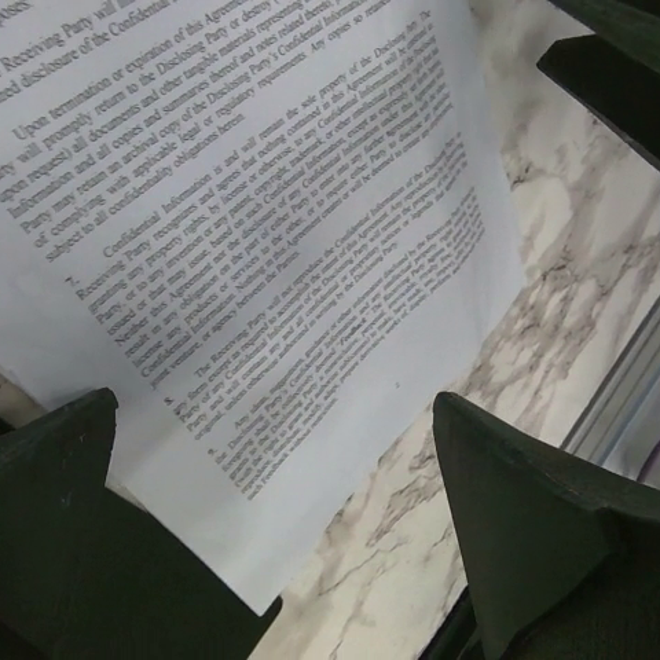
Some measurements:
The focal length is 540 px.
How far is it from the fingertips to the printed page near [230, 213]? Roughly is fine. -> That's about 6 cm.
